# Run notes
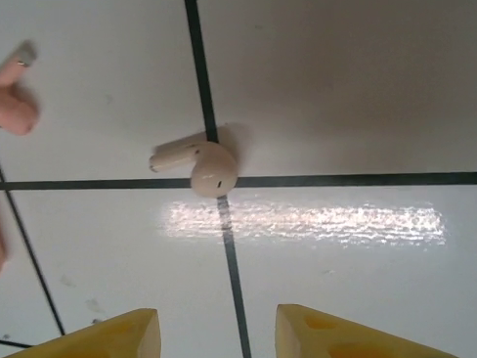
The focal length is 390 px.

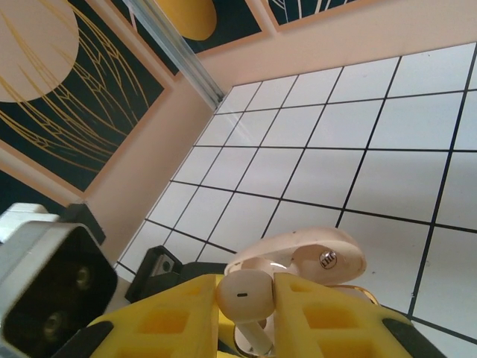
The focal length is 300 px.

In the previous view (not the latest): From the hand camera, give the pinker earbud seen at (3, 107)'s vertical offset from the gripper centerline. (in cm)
Up by 3.6 cm.

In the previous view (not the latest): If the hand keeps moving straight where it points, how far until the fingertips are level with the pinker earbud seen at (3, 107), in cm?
Around 6.7 cm.

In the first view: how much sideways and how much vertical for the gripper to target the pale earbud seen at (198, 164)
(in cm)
Left by 0.5 cm, up by 2.3 cm.

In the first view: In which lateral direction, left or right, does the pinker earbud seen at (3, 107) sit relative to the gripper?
Left.

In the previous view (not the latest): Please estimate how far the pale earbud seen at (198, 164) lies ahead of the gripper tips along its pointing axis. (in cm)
Around 4.6 cm.

